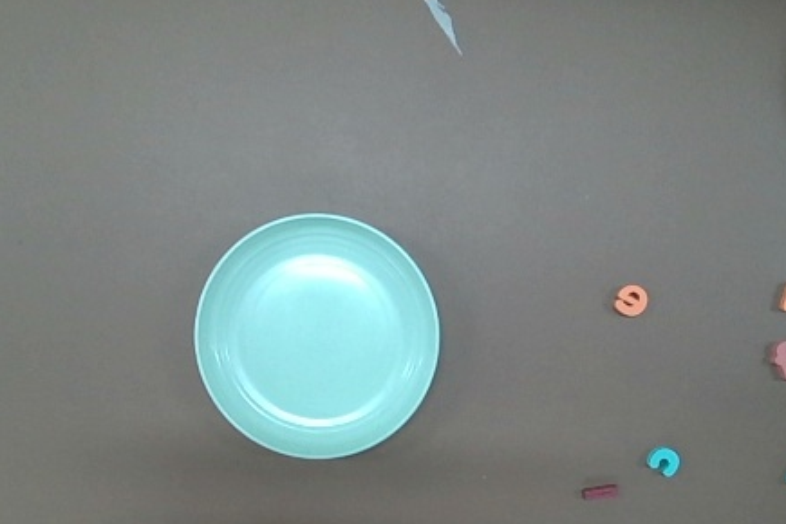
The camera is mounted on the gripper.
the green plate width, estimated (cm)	19.5
